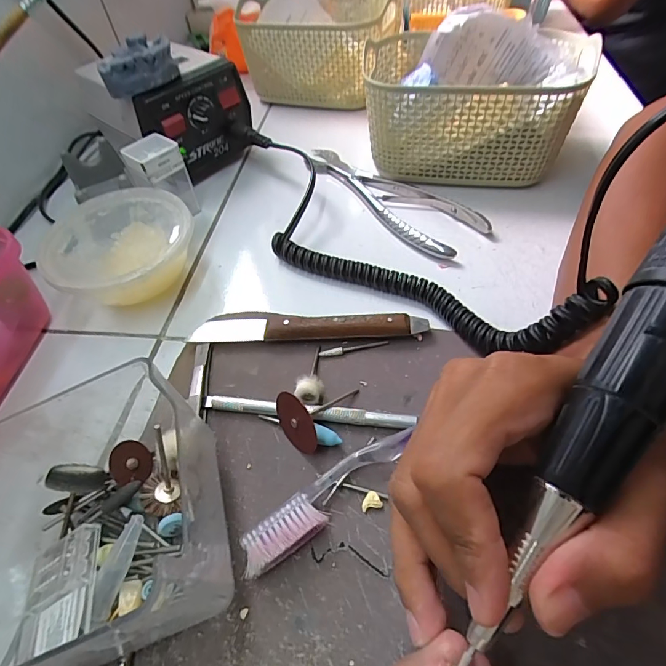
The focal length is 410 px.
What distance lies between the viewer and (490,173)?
1.110 feet

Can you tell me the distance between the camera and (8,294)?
0.878ft

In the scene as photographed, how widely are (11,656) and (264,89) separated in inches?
20.18

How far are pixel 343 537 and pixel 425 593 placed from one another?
0.059 meters

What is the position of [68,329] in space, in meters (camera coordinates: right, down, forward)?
(-0.188, -0.002, 0.292)

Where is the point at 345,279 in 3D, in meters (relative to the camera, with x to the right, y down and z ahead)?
(0.009, -0.038, 0.297)

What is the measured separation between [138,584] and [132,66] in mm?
350

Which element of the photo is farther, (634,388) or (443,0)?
(443,0)

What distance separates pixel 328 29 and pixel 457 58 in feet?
0.414

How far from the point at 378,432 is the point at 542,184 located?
10.73 inches

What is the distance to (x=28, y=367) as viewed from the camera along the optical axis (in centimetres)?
27.7

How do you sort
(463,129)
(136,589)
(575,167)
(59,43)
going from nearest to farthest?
(136,589), (463,129), (575,167), (59,43)

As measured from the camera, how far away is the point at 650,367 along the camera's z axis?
12.0cm

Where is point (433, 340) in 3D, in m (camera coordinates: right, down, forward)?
(0.064, 0.004, 0.260)

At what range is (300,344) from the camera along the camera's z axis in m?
0.261

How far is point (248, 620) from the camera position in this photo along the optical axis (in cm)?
17.6

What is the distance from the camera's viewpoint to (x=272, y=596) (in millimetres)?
180

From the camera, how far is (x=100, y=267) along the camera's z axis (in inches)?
10.66

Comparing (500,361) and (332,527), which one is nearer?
(500,361)

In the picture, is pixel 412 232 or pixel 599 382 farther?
pixel 412 232

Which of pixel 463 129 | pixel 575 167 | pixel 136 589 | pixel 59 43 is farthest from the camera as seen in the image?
pixel 59 43

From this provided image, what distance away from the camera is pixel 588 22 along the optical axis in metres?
0.659

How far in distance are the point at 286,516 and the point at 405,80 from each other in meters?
0.370
